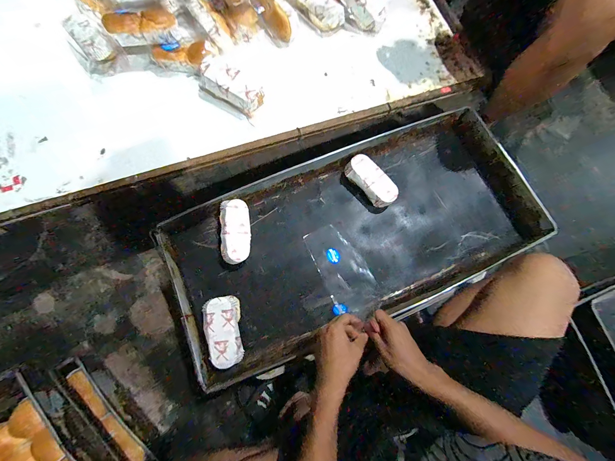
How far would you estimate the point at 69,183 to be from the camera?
0.52 m

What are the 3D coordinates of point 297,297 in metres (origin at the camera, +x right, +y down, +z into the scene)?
(-0.023, 0.155, 0.605)

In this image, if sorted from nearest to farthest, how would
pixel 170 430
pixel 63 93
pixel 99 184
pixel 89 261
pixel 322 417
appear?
pixel 322 417
pixel 99 184
pixel 63 93
pixel 170 430
pixel 89 261

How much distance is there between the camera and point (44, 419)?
502mm

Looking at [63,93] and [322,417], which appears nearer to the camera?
[322,417]

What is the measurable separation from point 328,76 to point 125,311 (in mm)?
831

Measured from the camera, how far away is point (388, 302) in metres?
0.59

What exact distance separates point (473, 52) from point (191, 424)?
46.25 inches

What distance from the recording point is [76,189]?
1.683ft

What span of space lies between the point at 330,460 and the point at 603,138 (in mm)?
1297

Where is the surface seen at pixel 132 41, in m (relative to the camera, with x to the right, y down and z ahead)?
(-0.366, -0.393, 0.542)

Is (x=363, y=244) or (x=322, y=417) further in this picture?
(x=363, y=244)

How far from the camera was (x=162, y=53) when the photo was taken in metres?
0.56

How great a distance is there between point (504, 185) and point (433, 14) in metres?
0.48

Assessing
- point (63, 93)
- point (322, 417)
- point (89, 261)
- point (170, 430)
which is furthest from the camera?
point (89, 261)

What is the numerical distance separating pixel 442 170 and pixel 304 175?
14.59 inches

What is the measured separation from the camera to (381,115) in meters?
0.59

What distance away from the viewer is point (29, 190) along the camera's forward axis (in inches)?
20.21

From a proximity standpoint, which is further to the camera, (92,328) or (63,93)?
(92,328)

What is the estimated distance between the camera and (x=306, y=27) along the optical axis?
0.65 m

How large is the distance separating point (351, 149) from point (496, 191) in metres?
0.38

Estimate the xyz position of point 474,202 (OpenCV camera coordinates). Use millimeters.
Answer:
(427, -72, 664)

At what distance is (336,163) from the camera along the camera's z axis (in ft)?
2.15
